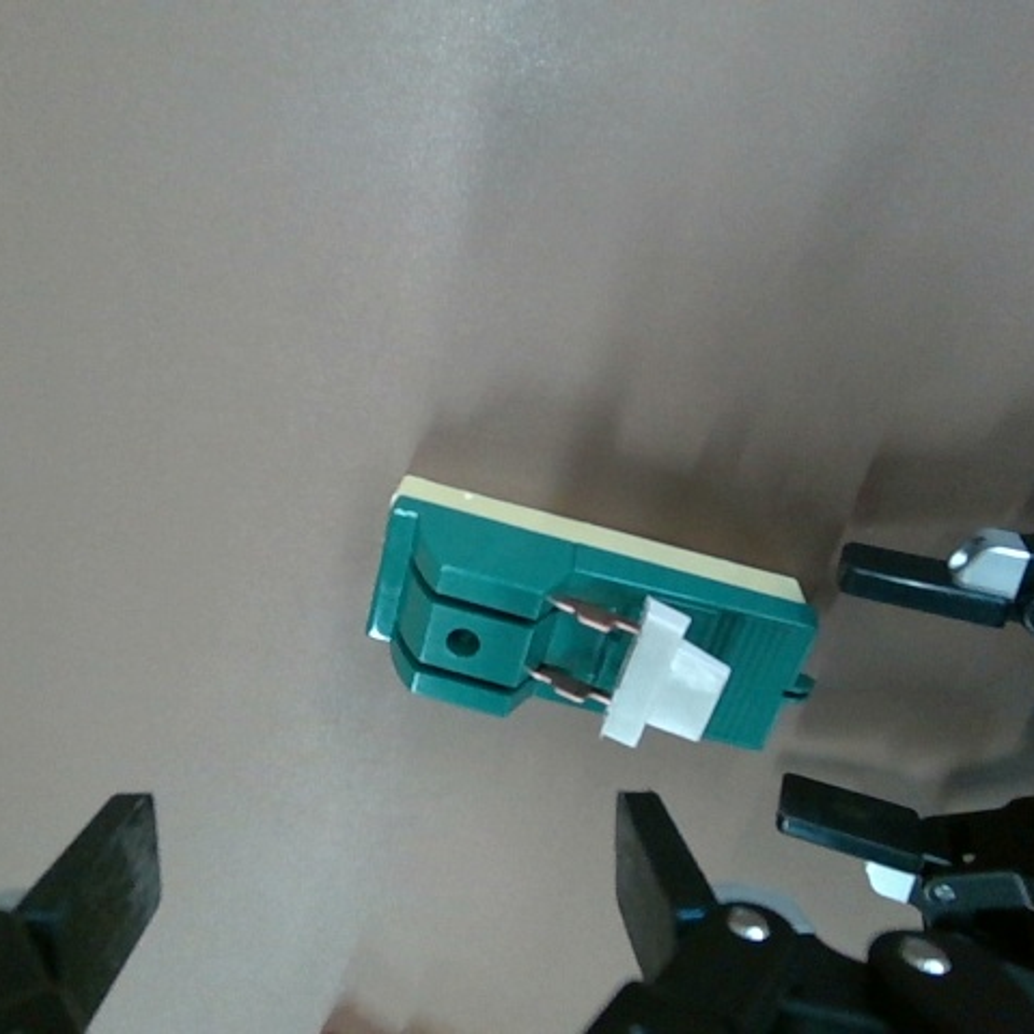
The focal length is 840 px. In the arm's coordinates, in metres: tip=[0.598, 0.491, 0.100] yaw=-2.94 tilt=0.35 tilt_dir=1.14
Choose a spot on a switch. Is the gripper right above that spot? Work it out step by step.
Switch: at (490, 593)
Where the gripper would land: (443, 666)
Offset right in the picture ≈ 0.012 m
Offset up in the picture ≈ 0.022 m
Picture right, in the arm's axes = (cos(yaw), sin(yaw)) = (cos(-2.94), sin(-2.94)) = (-0.980, -0.200)
Picture up, in the arm's axes = (-sin(yaw), cos(yaw)) = (0.200, -0.980)
Move = offset right × picture right + offset up × picture up = 0.012 × (-0.980, -0.200) + 0.022 × (0.200, -0.980) = (-0.007, -0.024) m
Goal = tip + move = (0.598, 0.491) + (-0.007, -0.024) = (0.591, 0.467) m
Distance to move = √((-0.007)² + (-0.024)²) = 0.025 m
Lined up (within 0.02 m)? 0.025 ≥ 0.02, so no
